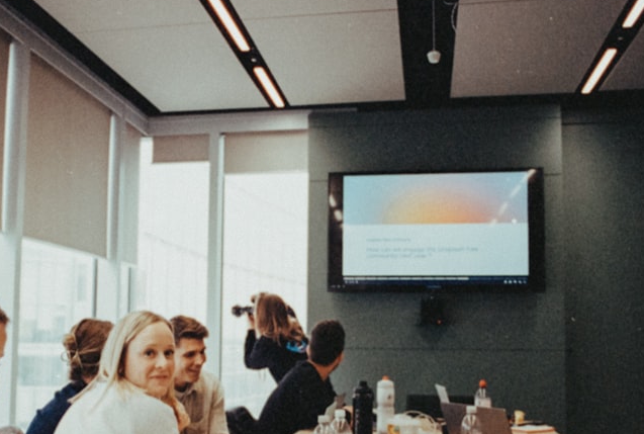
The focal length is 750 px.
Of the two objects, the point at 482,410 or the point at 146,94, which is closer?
the point at 482,410

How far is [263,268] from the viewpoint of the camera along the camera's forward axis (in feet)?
21.1

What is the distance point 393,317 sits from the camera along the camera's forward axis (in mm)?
5784

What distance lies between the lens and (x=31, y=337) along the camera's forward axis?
4.53m

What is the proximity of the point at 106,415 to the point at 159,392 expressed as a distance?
40 cm

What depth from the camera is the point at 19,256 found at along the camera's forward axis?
4379mm

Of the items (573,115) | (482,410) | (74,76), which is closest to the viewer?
(482,410)

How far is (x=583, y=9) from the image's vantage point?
438 centimetres

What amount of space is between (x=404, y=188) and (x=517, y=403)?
1782 millimetres

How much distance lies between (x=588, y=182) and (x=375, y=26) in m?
2.34

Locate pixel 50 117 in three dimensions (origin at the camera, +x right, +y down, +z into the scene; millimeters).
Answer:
(-1799, -657, 4882)

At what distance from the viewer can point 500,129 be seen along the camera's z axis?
19.2 feet

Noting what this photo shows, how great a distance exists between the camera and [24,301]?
4.49 metres

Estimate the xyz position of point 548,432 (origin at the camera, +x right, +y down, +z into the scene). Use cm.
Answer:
(119, 114, 401)

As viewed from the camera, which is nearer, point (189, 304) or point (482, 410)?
point (482, 410)

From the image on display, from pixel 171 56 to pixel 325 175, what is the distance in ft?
5.29

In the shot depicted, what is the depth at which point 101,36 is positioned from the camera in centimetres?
462

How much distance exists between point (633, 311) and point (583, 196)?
918 mm

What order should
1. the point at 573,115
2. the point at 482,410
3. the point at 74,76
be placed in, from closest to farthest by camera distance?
the point at 482,410 → the point at 74,76 → the point at 573,115

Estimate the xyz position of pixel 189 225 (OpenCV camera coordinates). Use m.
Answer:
(-1.13, 0.07, 6.34)

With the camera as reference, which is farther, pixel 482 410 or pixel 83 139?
pixel 83 139

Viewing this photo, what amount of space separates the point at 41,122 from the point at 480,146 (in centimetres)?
320

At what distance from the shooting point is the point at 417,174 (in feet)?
19.2
